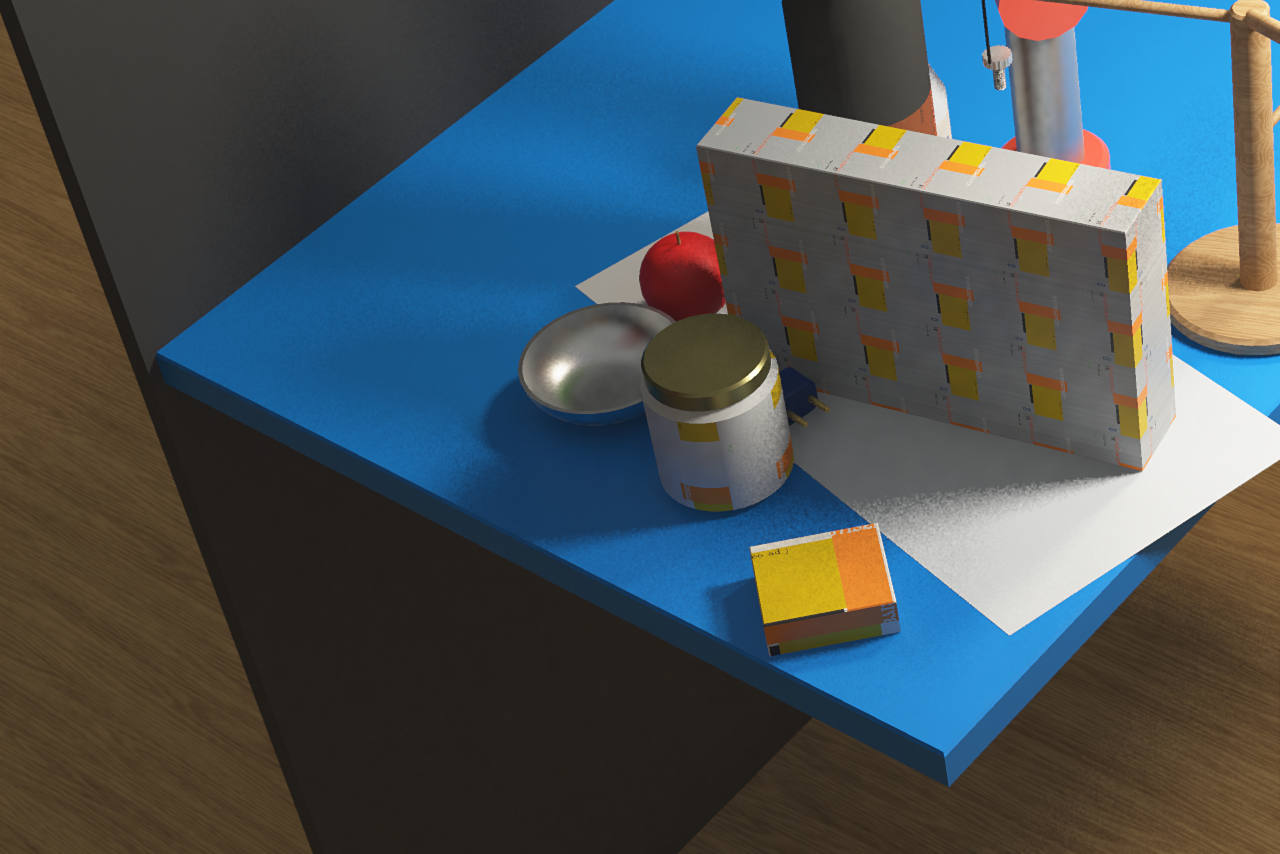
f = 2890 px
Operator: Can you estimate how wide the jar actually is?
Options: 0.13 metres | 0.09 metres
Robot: 0.09 metres
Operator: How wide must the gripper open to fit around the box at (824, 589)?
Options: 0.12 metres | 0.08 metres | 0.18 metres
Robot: 0.08 metres
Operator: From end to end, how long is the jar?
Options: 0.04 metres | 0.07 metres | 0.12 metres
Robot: 0.12 metres
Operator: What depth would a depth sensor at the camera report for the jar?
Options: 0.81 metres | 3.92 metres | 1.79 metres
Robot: 1.79 metres
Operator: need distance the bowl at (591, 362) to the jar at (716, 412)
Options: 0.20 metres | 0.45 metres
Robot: 0.20 metres
